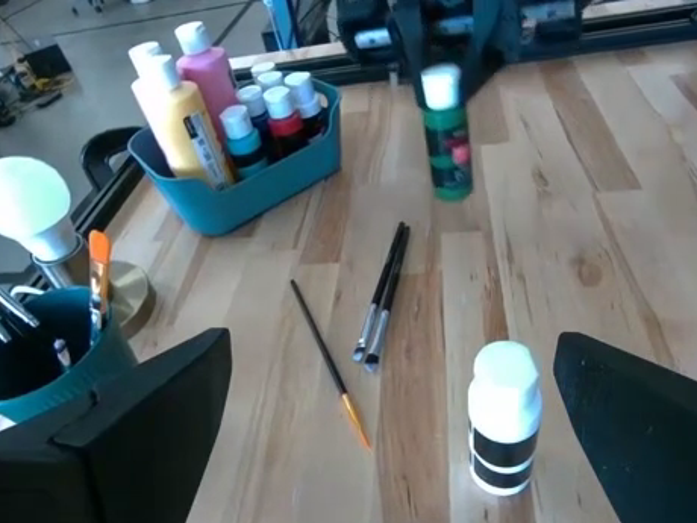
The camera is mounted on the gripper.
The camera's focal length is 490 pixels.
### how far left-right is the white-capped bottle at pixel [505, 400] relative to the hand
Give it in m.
0.056 right

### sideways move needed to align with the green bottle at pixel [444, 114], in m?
0.055 right

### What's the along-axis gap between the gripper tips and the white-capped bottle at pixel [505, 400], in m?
0.084

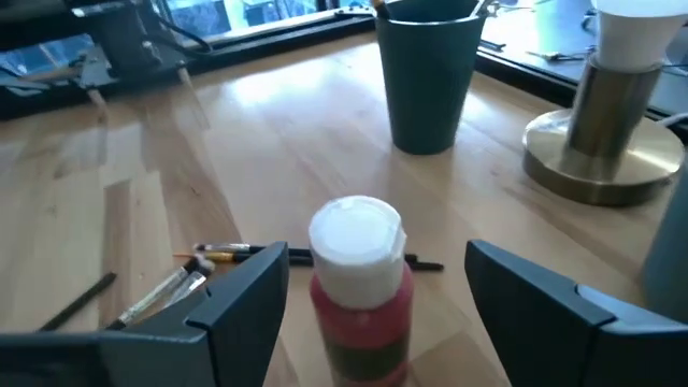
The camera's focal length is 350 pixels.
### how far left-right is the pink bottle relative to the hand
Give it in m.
0.008 left

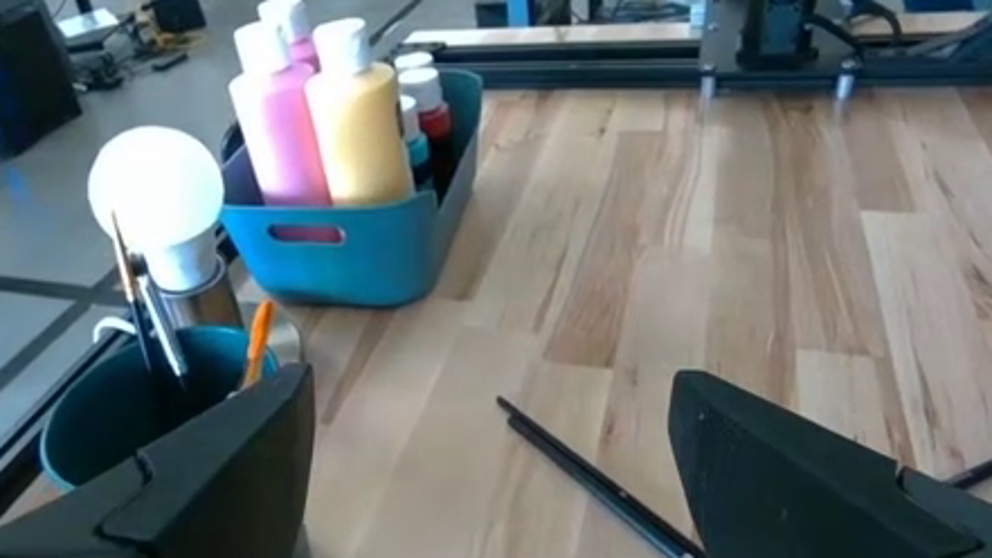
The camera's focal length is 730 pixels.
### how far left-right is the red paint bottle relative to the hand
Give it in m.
0.020 left

